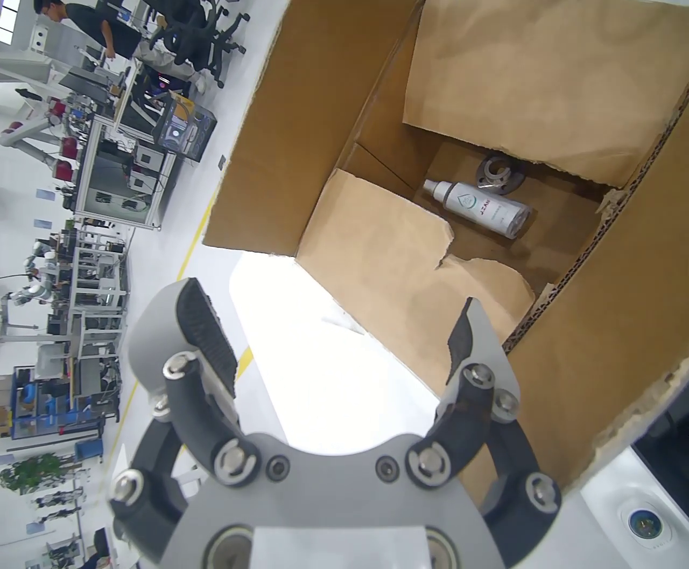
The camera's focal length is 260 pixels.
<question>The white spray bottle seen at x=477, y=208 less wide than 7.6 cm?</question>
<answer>Yes</answer>
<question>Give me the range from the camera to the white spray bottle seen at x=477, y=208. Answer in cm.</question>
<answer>That's 30 cm.</answer>
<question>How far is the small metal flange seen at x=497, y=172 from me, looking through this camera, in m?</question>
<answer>Looks like 0.32 m.</answer>
